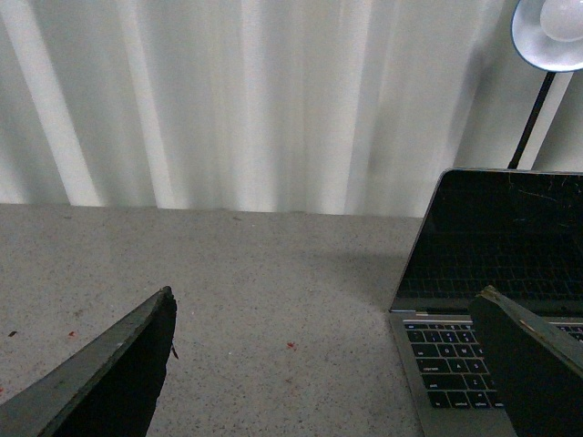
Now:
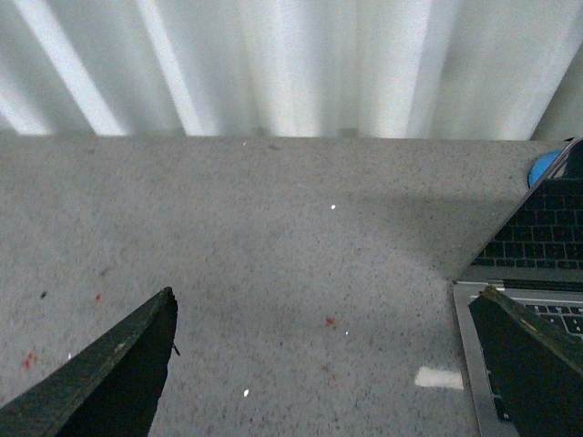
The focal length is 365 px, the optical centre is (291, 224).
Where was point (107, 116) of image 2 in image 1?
[88, 187]
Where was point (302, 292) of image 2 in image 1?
[266, 324]
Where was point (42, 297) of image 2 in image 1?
[11, 336]
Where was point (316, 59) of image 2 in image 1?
[274, 149]
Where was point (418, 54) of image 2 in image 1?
[350, 148]
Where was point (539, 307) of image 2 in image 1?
[455, 327]
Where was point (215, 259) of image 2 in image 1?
[186, 301]
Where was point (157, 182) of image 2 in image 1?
[131, 242]
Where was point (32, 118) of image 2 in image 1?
[10, 188]
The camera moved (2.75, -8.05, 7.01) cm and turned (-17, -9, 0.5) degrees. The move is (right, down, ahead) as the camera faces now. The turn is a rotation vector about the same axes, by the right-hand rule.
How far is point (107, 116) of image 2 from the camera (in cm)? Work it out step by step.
Match in image 1: (88, 187)
Lens distortion: small
With the camera's turn undone = (88, 187) rotated by (17, 9, -0.5) degrees = (145, 79)
Shift in x = 145 - 107 = 38 px
Pixels from centre = 145 - 291 = -146 px
Depth = (focal length · move right - pixels from centre · move ahead) / shift = (365 · 2.75 - (-146) · 7.01) / 38 = (1003.75 - (-1023.46)) / 38 = 2027.21 / 38 = 53.3 cm
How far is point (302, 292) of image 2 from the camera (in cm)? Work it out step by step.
Match in image 1: (266, 324)
Lens distortion: small
With the camera's turn undone = (266, 324) rotated by (17, 9, -0.5) degrees = (324, 213)
Shift in y = 213 - 292 = -79 px
Pixels from centre = 213 - 224 = -11 px
Depth = (focal length · move down - pixels from centre · move ahead) / shift = (365 · (-8.05) - (-11) · 7.01) / (-79) = (-2938.25 - (-77.11)) / (-79) = -2861.14 / (-79) = 36.2 cm
